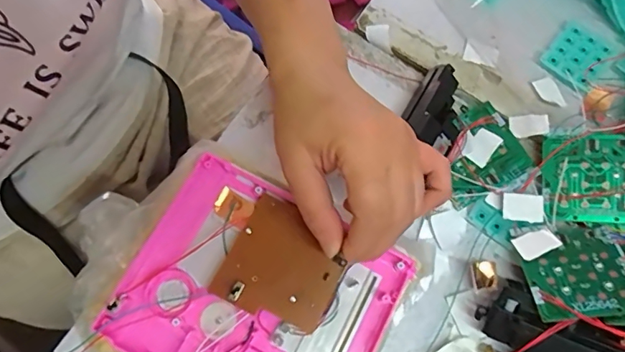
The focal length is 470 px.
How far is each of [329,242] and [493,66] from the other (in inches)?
9.11

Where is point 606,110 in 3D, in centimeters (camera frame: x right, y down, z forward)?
(25.1, -5.6, 38.4)

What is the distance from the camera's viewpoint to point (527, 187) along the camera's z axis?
36.1cm

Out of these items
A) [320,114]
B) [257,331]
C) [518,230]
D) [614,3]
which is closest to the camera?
[320,114]

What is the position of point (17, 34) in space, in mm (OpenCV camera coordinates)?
(-155, -75, 257)

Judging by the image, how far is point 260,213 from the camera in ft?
1.060

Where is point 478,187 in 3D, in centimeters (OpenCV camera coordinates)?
(12.9, 0.9, 35.6)

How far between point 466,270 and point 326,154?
0.164m

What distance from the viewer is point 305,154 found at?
26.8cm

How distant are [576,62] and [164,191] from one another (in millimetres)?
352

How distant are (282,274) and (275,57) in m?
0.141

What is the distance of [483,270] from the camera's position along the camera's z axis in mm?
339

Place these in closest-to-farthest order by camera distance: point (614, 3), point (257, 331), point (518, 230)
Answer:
point (257, 331)
point (518, 230)
point (614, 3)

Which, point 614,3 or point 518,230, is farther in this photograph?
point 614,3

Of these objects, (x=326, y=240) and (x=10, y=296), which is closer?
(x=326, y=240)

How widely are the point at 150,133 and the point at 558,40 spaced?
0.378 meters

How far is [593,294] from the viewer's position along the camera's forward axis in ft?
1.006

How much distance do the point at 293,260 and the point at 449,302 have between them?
4.92 inches

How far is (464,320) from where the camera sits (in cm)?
34.2

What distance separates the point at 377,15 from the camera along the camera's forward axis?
407 mm

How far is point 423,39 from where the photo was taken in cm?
40.2

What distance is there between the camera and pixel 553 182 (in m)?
0.358

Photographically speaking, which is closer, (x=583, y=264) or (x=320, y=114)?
(x=320, y=114)
